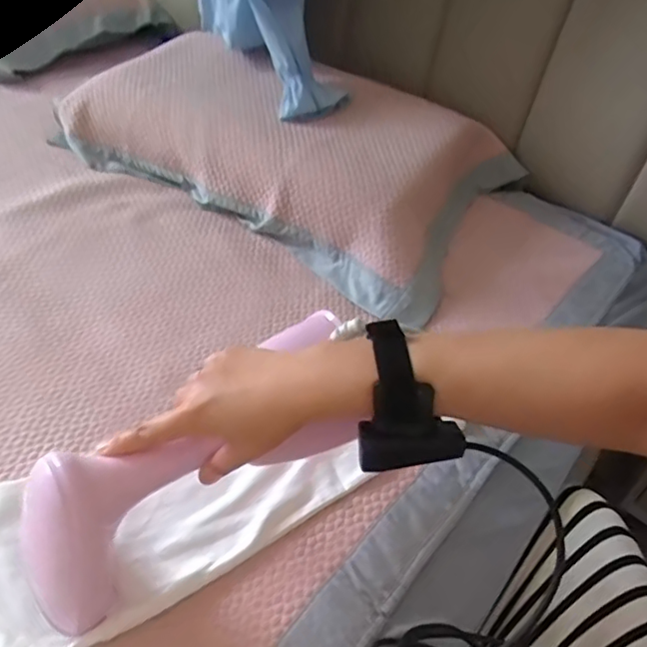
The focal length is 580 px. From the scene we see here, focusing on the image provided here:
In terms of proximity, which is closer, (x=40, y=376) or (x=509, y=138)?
(x=40, y=376)

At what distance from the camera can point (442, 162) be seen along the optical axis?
0.761 meters

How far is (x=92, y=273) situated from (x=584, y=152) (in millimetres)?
715

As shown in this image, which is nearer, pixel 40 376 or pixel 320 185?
pixel 40 376

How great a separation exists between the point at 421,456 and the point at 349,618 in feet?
0.557

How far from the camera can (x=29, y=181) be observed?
826 millimetres

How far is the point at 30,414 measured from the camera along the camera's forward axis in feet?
1.836

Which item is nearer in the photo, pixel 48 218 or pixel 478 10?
pixel 48 218

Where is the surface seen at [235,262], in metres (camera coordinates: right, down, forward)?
(-0.113, -0.079, 0.746)

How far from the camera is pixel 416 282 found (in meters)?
0.711

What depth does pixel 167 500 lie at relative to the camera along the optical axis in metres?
0.507

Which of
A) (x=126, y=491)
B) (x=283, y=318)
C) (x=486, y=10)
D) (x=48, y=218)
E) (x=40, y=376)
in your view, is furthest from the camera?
(x=486, y=10)

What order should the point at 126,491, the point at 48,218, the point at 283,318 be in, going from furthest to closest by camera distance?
1. the point at 48,218
2. the point at 283,318
3. the point at 126,491

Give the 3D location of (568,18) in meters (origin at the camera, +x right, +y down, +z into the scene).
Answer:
(0.320, -0.398, 0.760)

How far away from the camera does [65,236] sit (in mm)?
752

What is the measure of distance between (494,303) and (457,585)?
33.8cm

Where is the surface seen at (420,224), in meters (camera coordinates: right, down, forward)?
(0.125, -0.128, 0.751)

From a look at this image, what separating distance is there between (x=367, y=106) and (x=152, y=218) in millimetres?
340

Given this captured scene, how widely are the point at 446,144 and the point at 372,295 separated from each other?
230 millimetres

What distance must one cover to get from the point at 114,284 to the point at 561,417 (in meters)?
0.548

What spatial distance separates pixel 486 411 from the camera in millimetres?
335

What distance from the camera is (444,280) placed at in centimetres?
75.4

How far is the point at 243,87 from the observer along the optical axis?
845 mm
